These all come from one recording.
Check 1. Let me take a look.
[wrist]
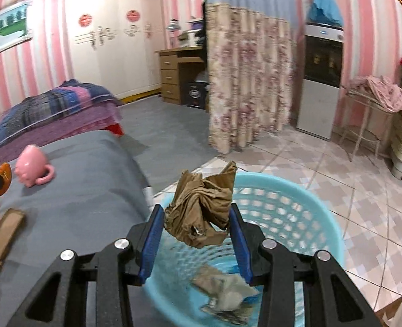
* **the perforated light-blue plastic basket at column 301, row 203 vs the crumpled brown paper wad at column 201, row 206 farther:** The perforated light-blue plastic basket
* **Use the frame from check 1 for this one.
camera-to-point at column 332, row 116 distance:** 1.317 m
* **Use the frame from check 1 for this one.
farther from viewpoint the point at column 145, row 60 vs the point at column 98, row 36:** The point at column 145, row 60
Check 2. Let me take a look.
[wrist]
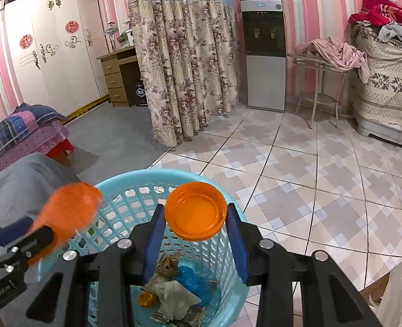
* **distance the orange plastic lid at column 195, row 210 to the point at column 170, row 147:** 1.083 m
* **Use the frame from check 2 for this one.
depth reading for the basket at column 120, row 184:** 0.260 m
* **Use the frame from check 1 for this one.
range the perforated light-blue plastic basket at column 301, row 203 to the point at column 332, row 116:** 1.523 m
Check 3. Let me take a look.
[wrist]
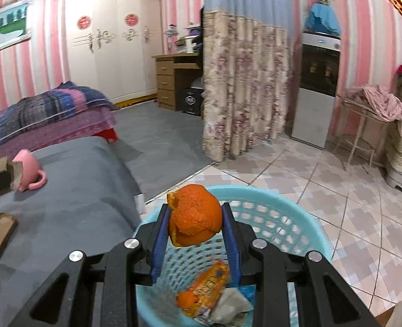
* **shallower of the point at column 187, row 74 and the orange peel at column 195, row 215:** The orange peel at column 195, row 215
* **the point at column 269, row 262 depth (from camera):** 0.062 m
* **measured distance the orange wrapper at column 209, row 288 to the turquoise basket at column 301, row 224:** 0.220 m
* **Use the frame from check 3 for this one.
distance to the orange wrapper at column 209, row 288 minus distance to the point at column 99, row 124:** -0.874 m
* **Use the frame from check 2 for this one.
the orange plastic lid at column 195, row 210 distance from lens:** 0.126 m
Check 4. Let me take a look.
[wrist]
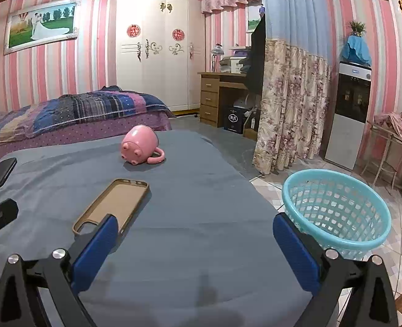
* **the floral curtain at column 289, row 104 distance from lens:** 1.140 m
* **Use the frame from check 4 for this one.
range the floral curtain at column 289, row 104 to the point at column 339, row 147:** 0.878 m
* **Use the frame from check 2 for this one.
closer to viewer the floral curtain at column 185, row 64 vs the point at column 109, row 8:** The floral curtain at column 185, row 64
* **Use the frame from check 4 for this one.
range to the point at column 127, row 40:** 2.114 m
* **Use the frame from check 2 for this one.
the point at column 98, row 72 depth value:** 2.429 m
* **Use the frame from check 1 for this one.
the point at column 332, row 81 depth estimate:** 1.198 m
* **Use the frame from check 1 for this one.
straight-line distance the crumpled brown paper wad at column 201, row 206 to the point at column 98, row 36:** 2.880 m
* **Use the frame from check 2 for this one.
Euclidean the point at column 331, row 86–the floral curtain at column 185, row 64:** 1.333 m
